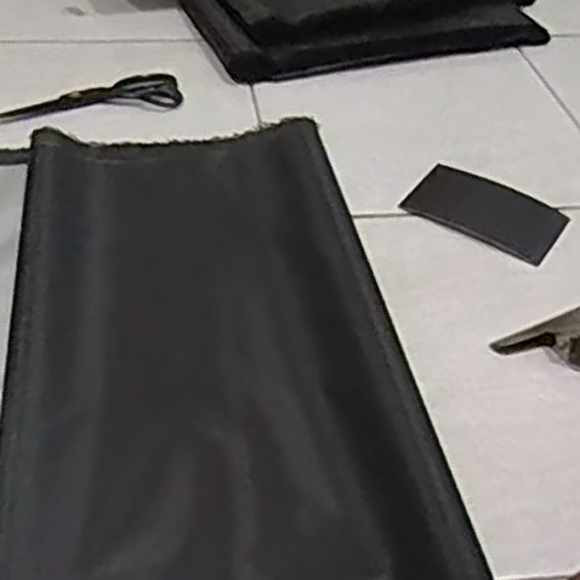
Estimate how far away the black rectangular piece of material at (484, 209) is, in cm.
89.3
